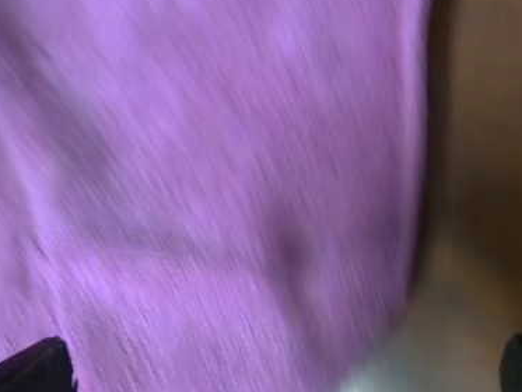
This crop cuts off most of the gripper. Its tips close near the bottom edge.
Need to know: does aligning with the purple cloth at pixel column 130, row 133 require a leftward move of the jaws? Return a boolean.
true
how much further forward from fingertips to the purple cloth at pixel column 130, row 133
82 mm
